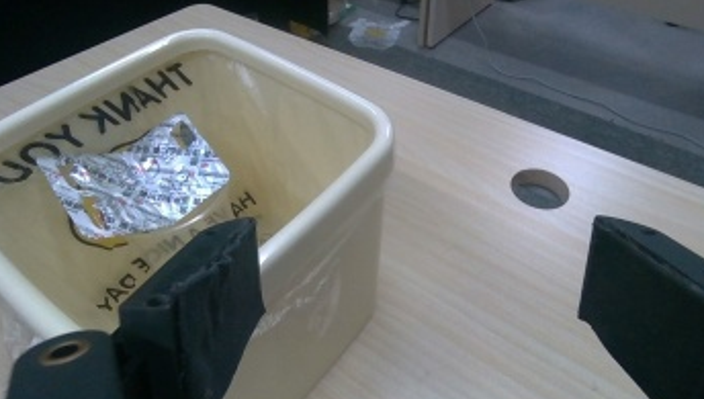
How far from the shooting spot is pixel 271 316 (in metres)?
0.175

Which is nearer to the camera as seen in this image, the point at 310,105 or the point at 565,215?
the point at 310,105

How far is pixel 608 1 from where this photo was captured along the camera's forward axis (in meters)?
1.358

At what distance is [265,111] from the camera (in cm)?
27.2

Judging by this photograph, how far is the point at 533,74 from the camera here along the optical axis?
5.511ft

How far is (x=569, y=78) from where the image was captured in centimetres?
165.1

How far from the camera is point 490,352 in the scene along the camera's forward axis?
278mm

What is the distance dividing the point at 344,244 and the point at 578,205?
0.253 m

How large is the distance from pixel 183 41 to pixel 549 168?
31.2cm

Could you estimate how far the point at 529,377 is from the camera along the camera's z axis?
266 millimetres

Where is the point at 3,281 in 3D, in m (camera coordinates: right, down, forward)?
(-0.119, 0.028, 0.157)

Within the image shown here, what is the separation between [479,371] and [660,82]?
1822 millimetres

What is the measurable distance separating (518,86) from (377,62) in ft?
1.798

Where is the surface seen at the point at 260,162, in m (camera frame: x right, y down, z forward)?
(-0.063, -0.026, 0.316)

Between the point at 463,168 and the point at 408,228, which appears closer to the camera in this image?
the point at 408,228

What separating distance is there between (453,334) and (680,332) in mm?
233

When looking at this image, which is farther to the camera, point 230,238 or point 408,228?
point 408,228

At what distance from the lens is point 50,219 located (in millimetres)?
247

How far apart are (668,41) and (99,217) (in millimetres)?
2279

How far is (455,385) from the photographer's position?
10.45 inches

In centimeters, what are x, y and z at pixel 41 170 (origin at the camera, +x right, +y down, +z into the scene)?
(-15.7, -1.4, 23.5)

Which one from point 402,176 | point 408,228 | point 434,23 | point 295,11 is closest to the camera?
point 408,228

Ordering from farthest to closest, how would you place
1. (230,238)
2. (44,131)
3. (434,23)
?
(434,23) → (44,131) → (230,238)
